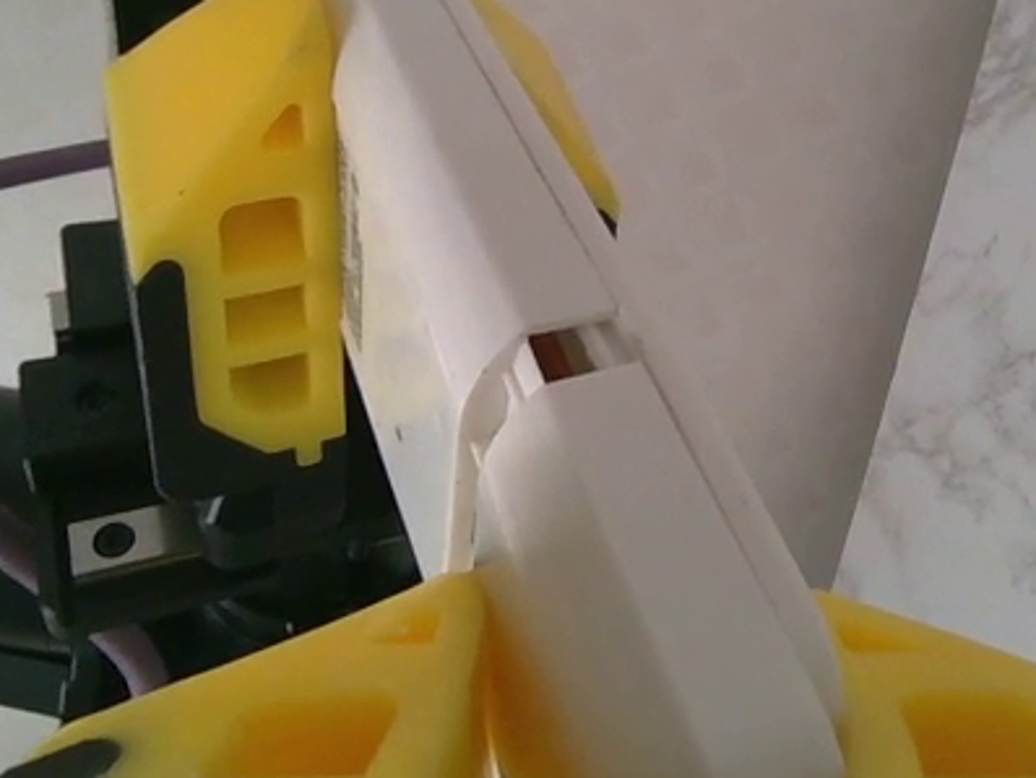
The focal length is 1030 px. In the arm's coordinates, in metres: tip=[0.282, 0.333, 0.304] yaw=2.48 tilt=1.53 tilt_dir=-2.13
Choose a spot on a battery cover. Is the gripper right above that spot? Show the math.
Battery cover: at (639, 628)
Where the gripper would land: right of the picture
Gap right in the picture ≈ 0.020 m (measured in the arm's xy plane; from this camera angle, the point appears left of the landing spot)
Gap up in the picture ≈ -0.017 m
Picture right, in the arm's axes = (cos(yaw), sin(yaw)) = (cos(2.48), sin(2.48)) = (-0.789, 0.614)
Picture up, in the arm's axes = (-sin(yaw), cos(yaw)) = (-0.614, -0.789)
Move = gap right × picture right + gap up × picture up = 0.020 × (-0.789, 0.614) + (-0.017) × (-0.614, -0.789) = (-0.005, 0.026) m
New position = tip + move = (0.282, 0.333) + (-0.005, 0.026) = (0.277, 0.359) m
Distance to move = √((-0.005)² + 0.026²) = 0.026 m
Lined up (within 0.02 m)? 0.026 ≥ 0.02, so no
